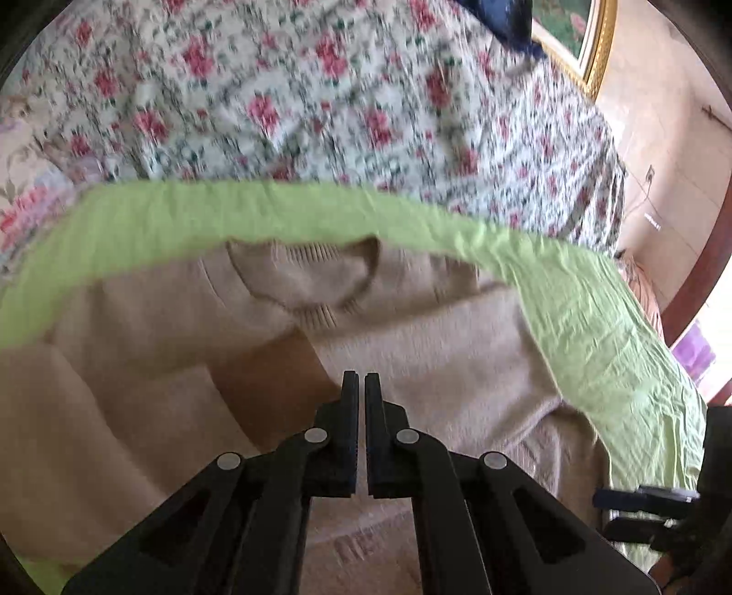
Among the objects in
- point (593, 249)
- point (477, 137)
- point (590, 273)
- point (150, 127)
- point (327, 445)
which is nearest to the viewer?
point (327, 445)

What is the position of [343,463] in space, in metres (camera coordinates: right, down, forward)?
(-0.005, 0.043, 0.069)

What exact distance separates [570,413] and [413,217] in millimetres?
313

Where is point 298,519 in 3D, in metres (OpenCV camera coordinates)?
(-0.014, 0.048, 0.050)

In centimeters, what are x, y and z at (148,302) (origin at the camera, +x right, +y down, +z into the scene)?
(-17.7, -0.4, 18.7)

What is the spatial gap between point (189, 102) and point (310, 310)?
0.245 meters

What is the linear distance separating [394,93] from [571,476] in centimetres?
45.3

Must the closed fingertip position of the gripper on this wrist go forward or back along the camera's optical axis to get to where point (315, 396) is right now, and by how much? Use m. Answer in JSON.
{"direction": "forward", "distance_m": 0.034}

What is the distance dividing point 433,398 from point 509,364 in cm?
11.6

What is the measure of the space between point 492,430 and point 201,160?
41.6cm

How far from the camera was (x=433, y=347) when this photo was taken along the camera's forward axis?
25.4 cm

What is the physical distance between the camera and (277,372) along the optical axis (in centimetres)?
16.9

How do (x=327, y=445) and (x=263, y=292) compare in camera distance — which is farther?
(x=263, y=292)

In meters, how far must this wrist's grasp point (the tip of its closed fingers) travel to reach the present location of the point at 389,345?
0.110

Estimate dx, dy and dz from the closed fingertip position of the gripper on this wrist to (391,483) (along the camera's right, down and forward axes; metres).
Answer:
(0.008, 0.012, -0.067)

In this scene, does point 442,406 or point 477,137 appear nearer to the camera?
point 442,406

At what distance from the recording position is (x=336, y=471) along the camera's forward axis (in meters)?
0.066

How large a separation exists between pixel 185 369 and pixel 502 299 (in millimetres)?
335

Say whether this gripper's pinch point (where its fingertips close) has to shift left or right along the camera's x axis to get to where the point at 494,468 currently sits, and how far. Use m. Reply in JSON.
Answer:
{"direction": "right", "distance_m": 0.036}

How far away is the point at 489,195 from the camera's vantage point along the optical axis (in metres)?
0.387

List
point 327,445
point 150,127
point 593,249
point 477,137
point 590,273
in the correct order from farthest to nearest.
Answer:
point 593,249
point 590,273
point 477,137
point 150,127
point 327,445

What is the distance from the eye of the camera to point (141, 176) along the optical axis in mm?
240

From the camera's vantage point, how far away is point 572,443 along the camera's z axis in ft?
0.706

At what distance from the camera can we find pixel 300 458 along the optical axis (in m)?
0.066

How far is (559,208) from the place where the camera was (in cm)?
45.0

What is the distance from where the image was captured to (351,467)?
0.223 feet

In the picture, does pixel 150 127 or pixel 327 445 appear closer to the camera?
pixel 327 445
